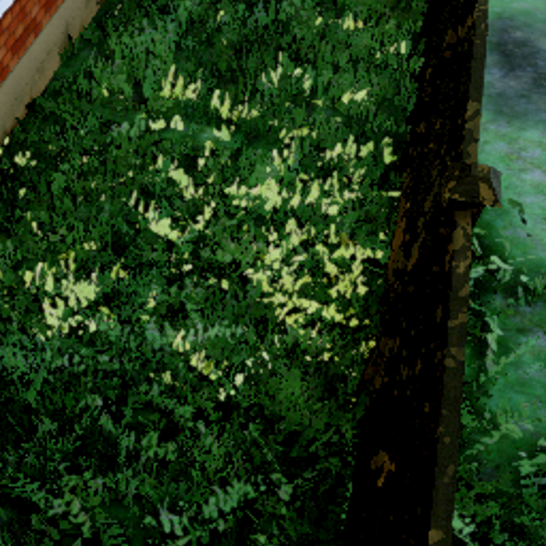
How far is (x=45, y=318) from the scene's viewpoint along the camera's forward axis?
660 cm

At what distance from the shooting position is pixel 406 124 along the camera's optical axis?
958 centimetres

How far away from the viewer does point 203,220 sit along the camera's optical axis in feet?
25.6

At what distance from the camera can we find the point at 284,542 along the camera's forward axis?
5.49m

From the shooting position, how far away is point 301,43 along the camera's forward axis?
991 centimetres

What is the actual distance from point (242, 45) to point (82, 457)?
22.2 ft

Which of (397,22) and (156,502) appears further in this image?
(397,22)

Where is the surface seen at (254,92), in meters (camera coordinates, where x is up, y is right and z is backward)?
(2.29, -0.34, -9.42)

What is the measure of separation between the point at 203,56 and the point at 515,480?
689 centimetres

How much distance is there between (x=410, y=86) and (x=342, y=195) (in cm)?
236

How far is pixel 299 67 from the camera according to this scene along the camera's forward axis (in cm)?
1004

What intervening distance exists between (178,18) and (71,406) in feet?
21.4

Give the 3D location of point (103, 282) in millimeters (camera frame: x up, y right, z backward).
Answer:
(-102, -1772, -6897)

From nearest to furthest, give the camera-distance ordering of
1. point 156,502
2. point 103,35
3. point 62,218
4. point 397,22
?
point 156,502 → point 62,218 → point 103,35 → point 397,22

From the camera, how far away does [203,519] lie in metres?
5.35

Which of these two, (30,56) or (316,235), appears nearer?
(316,235)

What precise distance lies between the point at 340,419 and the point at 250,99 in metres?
4.95

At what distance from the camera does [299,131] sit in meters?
9.00

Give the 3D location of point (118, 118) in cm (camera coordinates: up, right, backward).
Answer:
(195, -203, -880)

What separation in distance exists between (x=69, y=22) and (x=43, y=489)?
6.85m

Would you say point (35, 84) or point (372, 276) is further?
point (35, 84)

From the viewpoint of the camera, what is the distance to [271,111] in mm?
9283

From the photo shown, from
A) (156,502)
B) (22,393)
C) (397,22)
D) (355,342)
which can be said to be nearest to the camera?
(156,502)
